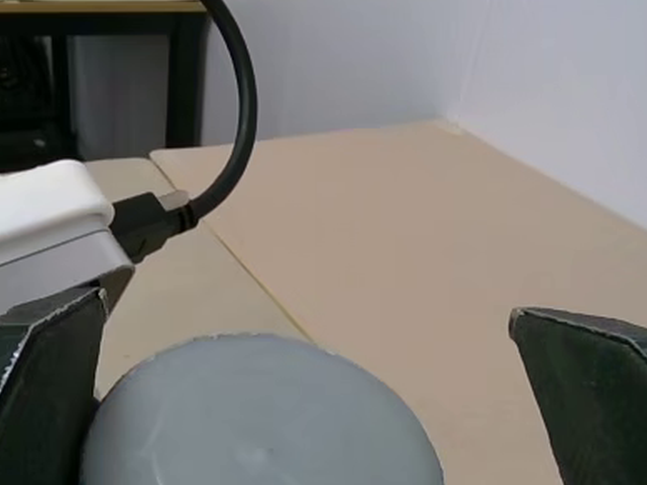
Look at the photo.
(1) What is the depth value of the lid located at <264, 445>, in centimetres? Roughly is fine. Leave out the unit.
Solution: 8
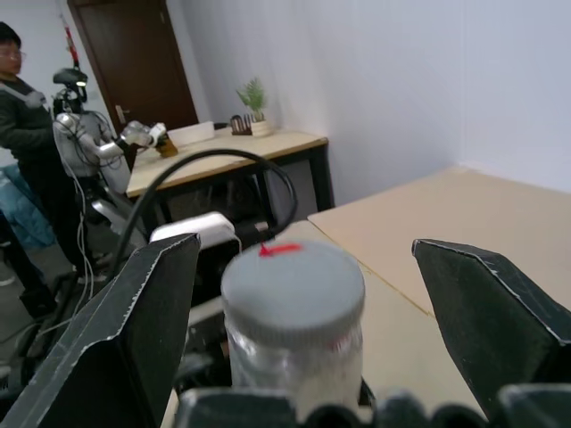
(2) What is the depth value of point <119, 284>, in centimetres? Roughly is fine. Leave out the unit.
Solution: 7
